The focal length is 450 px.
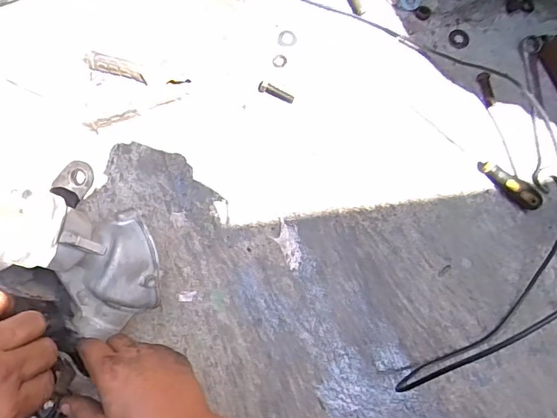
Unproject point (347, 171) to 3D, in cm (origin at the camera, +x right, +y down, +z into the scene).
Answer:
(8.7, -4.8, 58.9)

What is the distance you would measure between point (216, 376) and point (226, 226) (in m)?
0.17

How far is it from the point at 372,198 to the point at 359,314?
0.14 metres

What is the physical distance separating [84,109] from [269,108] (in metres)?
0.24

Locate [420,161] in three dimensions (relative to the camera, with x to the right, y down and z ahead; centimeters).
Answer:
(18.2, -6.1, 60.2)

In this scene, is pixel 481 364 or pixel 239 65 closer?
pixel 481 364

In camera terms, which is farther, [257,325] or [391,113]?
[391,113]

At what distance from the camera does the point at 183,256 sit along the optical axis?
0.54 meters

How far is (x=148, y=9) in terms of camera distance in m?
0.61

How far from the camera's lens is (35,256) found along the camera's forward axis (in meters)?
0.36

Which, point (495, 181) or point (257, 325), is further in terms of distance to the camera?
point (495, 181)

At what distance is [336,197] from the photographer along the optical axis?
0.58m

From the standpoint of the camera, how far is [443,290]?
566 mm

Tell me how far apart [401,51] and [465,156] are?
0.17 meters

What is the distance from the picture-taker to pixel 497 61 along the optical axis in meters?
0.65

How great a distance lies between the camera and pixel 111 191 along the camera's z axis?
548 millimetres

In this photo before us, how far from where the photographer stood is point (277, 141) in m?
0.59

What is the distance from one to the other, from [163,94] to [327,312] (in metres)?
0.33

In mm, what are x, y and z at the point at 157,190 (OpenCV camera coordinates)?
(-150, -23, 550)

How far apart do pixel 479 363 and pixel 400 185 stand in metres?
0.23

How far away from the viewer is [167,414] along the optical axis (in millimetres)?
335
